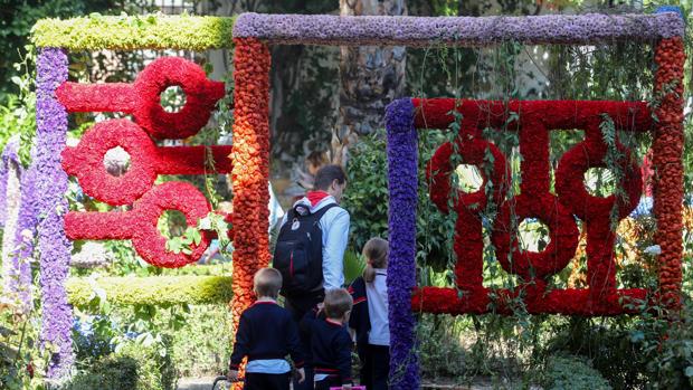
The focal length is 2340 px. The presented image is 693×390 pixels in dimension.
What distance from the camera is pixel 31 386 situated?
14487 millimetres

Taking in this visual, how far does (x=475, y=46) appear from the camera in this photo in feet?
49.3

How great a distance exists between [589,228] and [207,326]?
6120 millimetres

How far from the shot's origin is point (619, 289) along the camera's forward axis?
14.7 meters

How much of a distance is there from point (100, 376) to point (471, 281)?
2.41 meters

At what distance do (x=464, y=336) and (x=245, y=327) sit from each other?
25.7 feet

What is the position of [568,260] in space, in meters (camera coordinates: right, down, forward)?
(1.39, 0.41, 14.68)

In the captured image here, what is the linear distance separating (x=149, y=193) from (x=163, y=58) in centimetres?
95

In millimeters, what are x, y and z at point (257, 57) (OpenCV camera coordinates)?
(-593, -918, 15657)

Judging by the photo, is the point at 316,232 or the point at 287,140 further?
the point at 287,140

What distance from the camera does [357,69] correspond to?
70.1ft

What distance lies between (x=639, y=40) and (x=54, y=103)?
428cm

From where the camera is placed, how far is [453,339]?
19685 millimetres

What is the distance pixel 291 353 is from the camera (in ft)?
43.1

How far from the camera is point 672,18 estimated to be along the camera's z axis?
48.4 feet

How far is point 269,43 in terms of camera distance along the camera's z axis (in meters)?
15.7

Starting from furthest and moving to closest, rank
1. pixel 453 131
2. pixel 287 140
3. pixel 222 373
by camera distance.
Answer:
pixel 287 140 > pixel 222 373 > pixel 453 131

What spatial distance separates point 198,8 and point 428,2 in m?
4.40

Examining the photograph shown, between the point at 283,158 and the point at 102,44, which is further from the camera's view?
the point at 283,158

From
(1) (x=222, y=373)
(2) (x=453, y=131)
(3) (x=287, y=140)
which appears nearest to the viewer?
(2) (x=453, y=131)

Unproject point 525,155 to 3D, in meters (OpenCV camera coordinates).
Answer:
(1.13, -0.25, 14.74)

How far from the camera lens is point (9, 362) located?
36.1ft

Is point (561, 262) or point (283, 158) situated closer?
point (561, 262)
